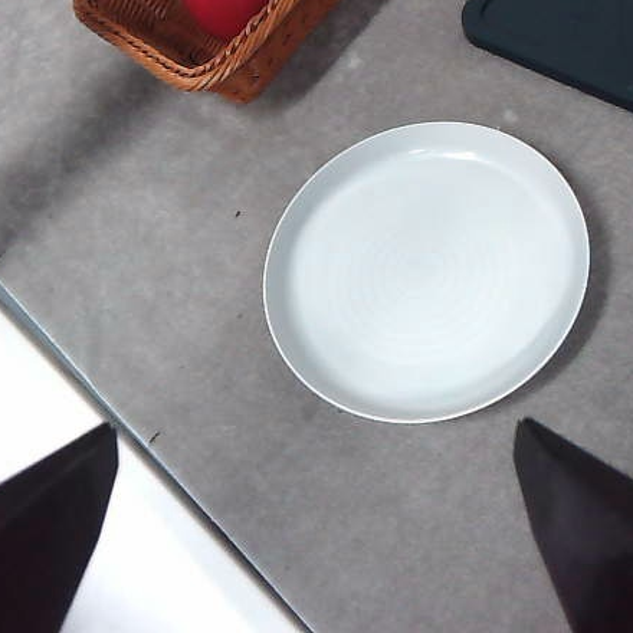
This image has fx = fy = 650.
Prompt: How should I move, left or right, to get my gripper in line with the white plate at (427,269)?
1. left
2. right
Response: 2.

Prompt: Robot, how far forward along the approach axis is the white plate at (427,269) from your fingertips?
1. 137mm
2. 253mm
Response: 2.

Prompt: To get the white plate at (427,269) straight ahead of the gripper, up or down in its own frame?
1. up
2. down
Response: 2.

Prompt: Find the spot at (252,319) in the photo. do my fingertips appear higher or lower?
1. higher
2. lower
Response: 2.

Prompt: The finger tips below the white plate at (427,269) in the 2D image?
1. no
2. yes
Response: 2.

